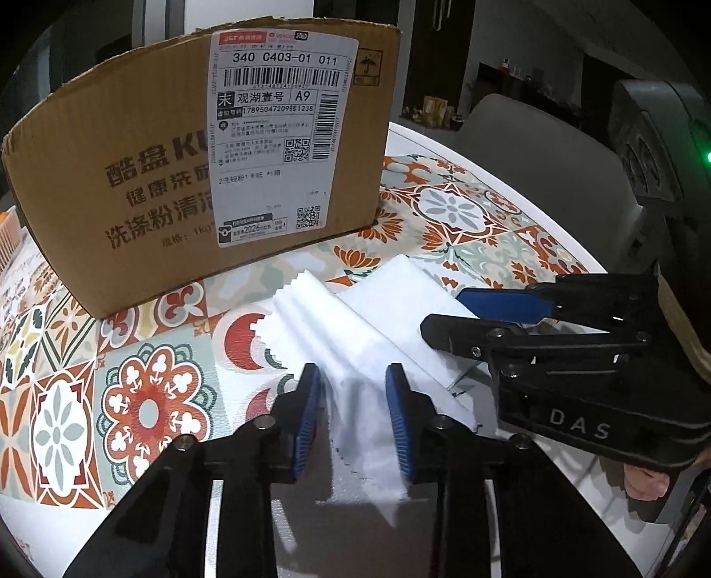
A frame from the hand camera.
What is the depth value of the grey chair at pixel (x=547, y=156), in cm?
29.3 cm
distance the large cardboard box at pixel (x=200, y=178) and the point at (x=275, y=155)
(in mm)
42 mm
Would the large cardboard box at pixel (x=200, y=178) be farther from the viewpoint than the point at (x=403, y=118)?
no
